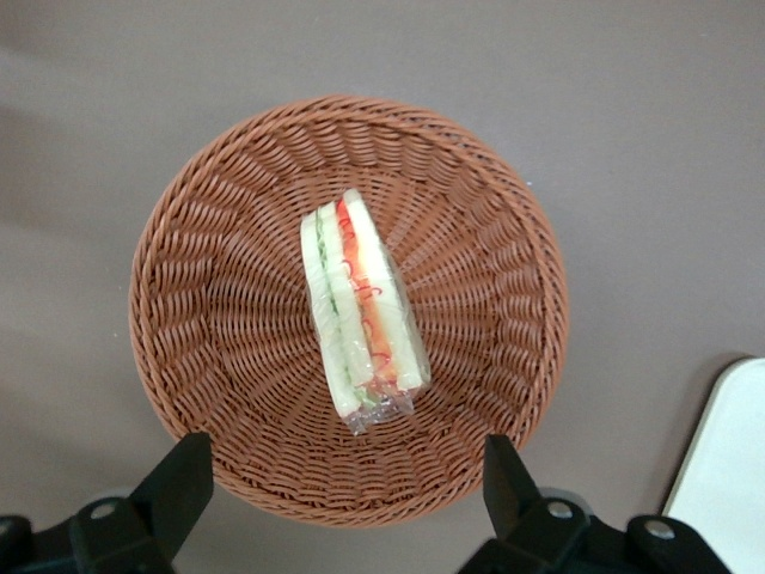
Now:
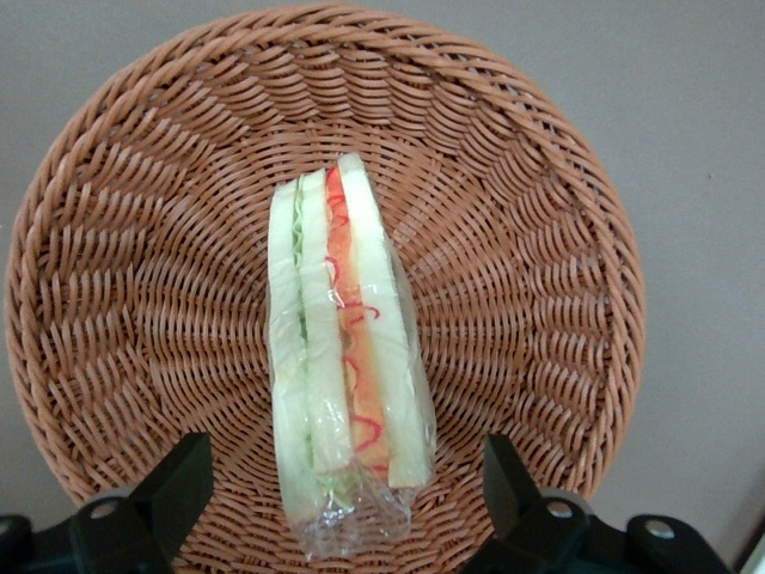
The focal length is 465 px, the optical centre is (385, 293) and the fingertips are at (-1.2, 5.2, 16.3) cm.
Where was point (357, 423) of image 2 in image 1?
[374, 357]
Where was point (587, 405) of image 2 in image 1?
[536, 345]
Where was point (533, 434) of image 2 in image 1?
[505, 373]
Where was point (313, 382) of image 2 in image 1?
[345, 334]
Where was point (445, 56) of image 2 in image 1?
[406, 120]
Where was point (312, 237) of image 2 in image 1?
[332, 248]
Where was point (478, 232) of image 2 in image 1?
[447, 232]
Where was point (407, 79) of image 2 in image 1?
[383, 136]
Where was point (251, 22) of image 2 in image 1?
[277, 113]
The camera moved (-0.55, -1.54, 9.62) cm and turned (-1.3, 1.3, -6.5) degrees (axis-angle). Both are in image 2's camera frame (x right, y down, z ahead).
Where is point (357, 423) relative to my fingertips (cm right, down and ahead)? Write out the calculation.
Same point in image 1: (374, 357)
Lens distortion: small
With the camera's turn undone = (374, 357) rotated by (1.3, -1.3, 6.5) degrees = (357, 344)
Parallax in y = 344 - 423 = -79 px
Pixels from centre = 344 - 293 = 51 px
Depth = (focal length * move down - pixels from centre * move ahead) / parallax = (465 * (-1.54) - 51 * 9.62) / (-79) = (-716.1 - 490.62) / (-79) = -1206.72 / (-79) = 15.3 cm
Right of the camera = (x - centre x) * depth / focal length = (357 - 385) * 15.3 / 465 = -0.9 cm
Down from the camera = (y - centre y) * depth / focal length = (423 - 293) * 15.3 / 465 = 4.3 cm
Offset = (right, down, depth) - fingertips = (-0.9, 4.3, 15.3) - (-1.2, 5.2, 16.3) = (0.3, -0.9, -1.0) cm
Is that point where the fingertips would close? maybe
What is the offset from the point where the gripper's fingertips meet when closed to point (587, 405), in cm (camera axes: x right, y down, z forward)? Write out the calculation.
Same point in image 1: (536, 345)
Lens distortion: small
With the camera's turn undone = (536, 345) rotated by (1.3, -1.3, 6.5) degrees = (518, 350)
Parallax in x = 518 - 587 = -69 px
Pixels from centre = 518 - 385 = 133 px
Depth = (focal length * move right - pixels from centre * move ahead) / parallax = (465 * (-0.55) - 133 * 9.62) / (-69) = (-255.75 - 1279.46) / (-69) = -1535.21 / (-69) = 22.2 cm
Right of the camera = (x - centre x) * depth / focal length = (587 - 385) * 22.2 / 465 = 9.6 cm
Down from the camera = (y - centre y) * depth / focal length = (405 - 293) * 22.2 / 465 = 5.3 cm
Offset = (right, down, depth) - fingertips = (9.6, 5.3, 22.2) - (-1.2, 5.2, 16.3) = (10.8, 0.1, 5.9) cm
Is that point where the fingertips would close? no
